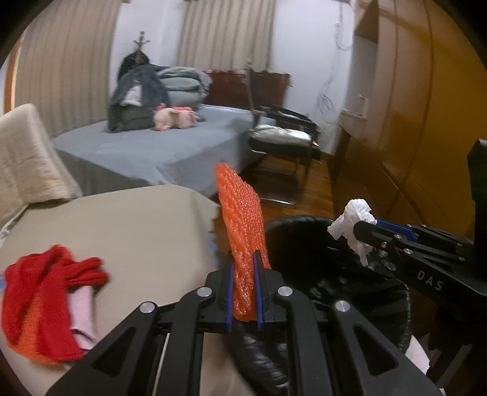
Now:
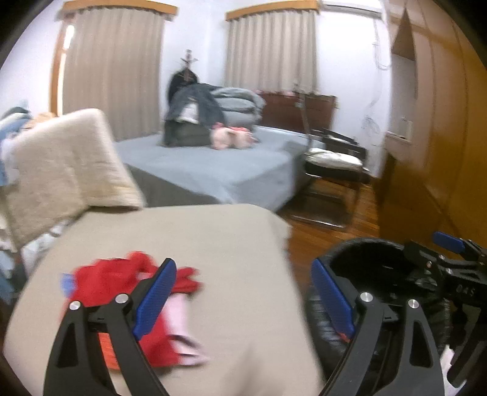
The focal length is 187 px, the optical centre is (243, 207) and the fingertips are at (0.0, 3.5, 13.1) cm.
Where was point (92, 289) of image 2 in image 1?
[13, 286]
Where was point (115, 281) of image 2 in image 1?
[29, 276]
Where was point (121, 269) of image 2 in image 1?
[35, 264]
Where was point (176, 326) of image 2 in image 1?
[78, 320]
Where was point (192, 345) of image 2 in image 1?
[91, 340]
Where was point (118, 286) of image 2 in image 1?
[32, 281]
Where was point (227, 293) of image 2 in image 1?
[134, 282]
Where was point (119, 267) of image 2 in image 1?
[33, 263]
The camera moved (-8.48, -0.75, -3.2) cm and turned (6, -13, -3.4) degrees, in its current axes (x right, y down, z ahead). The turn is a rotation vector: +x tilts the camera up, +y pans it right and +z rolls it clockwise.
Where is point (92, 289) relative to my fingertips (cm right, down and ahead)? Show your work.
Match in image 1: (13, 286)
Lens distortion: too large to triangulate
Depth by eye ≈ 14.6 cm
Right of the camera ≈ -17.4 cm
Down from the camera ≈ 9.4 cm
Offset = (right, down, depth) - fingertips = (-17.4, 9.4, 14.6) - (0.0, 3.5, 13.1) = (-17.4, 5.9, 1.5) cm
Is that point where the fingertips would close? no
